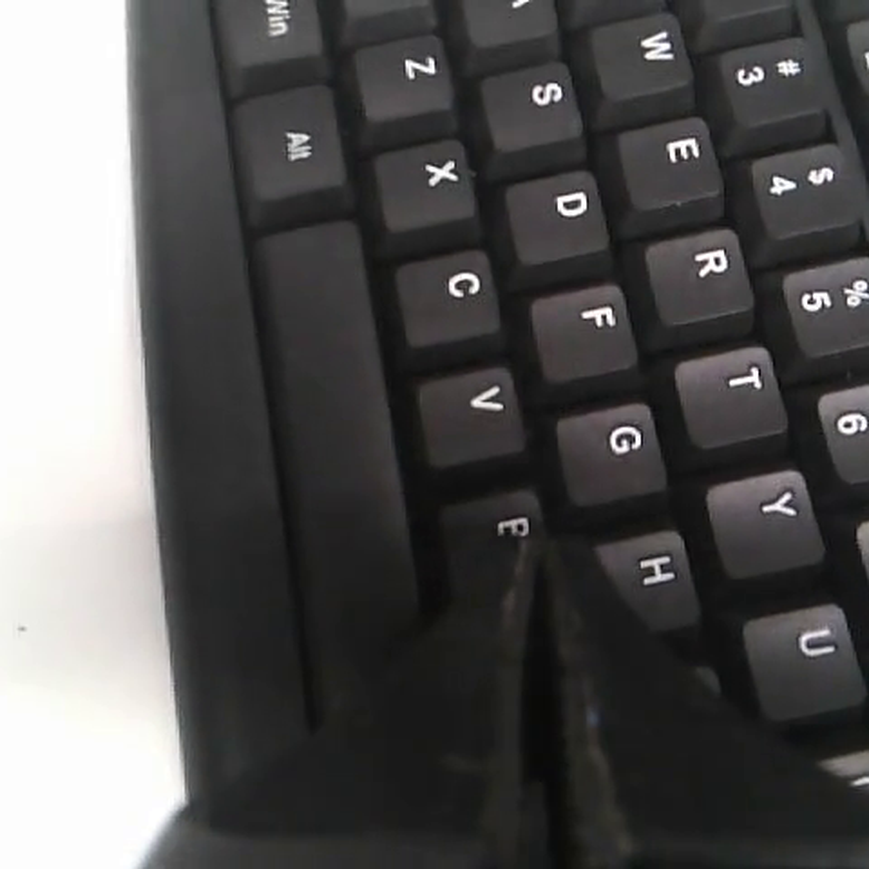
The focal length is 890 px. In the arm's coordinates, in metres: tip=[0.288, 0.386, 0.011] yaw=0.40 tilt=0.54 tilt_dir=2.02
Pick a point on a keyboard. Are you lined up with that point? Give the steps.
Keyboard: pixel (699, 288)
Going straight down, the gripper lands at: (538, 646)
Error right in the image ≈ 0.024 m
Error up in the image ≈ 0.054 m
Image right, in the arm's axes = (cos(yaw), sin(yaw)) = (cos(0.40), sin(0.40)) = (0.921, 0.389)
Image up, in the arm's axes = (-sin(yaw), cos(yaw)) = (-0.389, 0.921)
Move = error right × image right + error up × image up = 0.024 × (0.921, 0.389) + 0.054 × (-0.389, 0.921) = (0.001, 0.059) m
New position = tip + move = (0.288, 0.386) + (0.001, 0.059) = (0.289, 0.445) m
Distance to move = √(0.001² + 0.059²) = 0.059 m
Lined up (within 0.02 m)? 0.059 ≥ 0.02, so no
